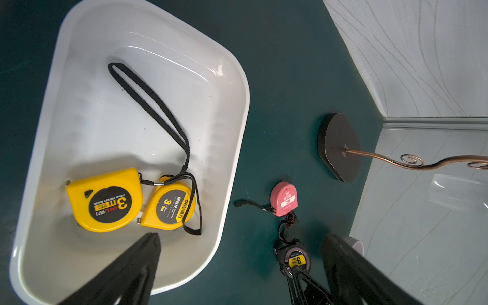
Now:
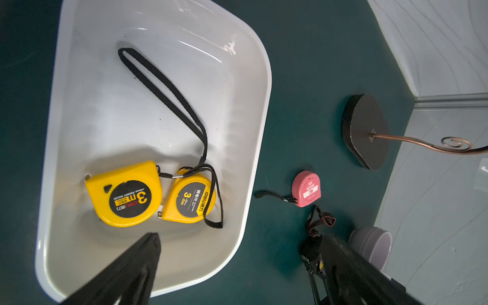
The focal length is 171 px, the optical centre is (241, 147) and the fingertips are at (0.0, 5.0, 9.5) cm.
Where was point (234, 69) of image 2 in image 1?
[218, 87]
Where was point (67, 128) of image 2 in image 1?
[54, 135]
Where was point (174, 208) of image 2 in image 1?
[154, 214]
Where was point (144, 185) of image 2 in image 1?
[125, 191]
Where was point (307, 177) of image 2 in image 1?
[284, 188]
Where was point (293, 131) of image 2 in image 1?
[272, 144]
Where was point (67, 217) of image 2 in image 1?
[44, 222]
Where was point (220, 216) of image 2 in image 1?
[198, 223]
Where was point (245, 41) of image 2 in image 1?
[228, 65]
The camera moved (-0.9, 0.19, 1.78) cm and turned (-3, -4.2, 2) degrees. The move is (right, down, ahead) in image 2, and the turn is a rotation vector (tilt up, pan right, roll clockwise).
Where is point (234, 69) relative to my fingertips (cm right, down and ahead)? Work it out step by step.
In image 1: (218, 87)
Lens distortion: small
With the camera's turn undone = (218, 87) rotated by (3, 4.2, -2) degrees = (228, 78)
Shift in y = 78 − 69 = 9 px, too small to triangulate
Depth ≈ 20.7 cm
Right of the camera ≈ -0.9 cm
Down from the camera ≈ -8.9 cm
From the fingertips = (right, down, depth) − fingertips = (-0.9, -8.9, 20.7) − (0.0, 5.0, 9.5) = (-0.9, -13.9, 11.2) cm
Between the fingers? no
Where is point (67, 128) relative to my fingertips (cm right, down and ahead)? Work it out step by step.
In image 1: (54, 135)
Lens distortion: small
With the camera's turn undone = (54, 135) rotated by (3, 4.2, -2) degrees = (78, 133)
Shift in x = 78 − 67 = 11 px
Pixels from centre = 78 − 241 = -163 px
Depth = (focal length × move right − pixels from centre × move ahead) ÷ shift = (171 × (-0.9) − (-163) × 1.78) ÷ 11 = (-153.9 − (-290.14)) ÷ 11 = 136.24 ÷ 11 = 12.4 cm
Right of the camera = (x − centre x) × depth ÷ focal length = (67 − 241) × 12.4 ÷ 171 = -12.6 cm
Down from the camera = (y − centre y) × depth ÷ focal length = (128 − 147) × 12.4 ÷ 171 = -1.4 cm
From the fingertips = (right, down, depth) − fingertips = (-12.6, -1.4, 12.4) − (0.0, 5.0, 9.5) = (-12.6, -6.4, 2.9) cm
Between the fingers? no
